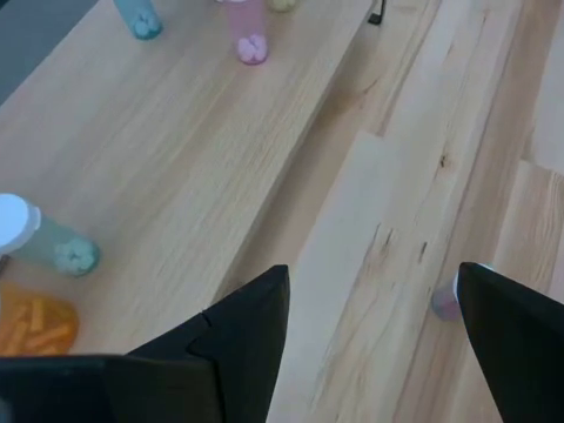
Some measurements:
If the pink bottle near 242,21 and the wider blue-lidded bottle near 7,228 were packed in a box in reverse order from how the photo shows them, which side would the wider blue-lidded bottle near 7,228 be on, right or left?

right

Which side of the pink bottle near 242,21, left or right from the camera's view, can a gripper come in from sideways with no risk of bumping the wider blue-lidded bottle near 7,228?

right

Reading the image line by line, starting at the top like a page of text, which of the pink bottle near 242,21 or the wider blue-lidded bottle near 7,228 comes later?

the wider blue-lidded bottle

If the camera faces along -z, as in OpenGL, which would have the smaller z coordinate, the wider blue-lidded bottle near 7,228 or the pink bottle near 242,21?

the pink bottle

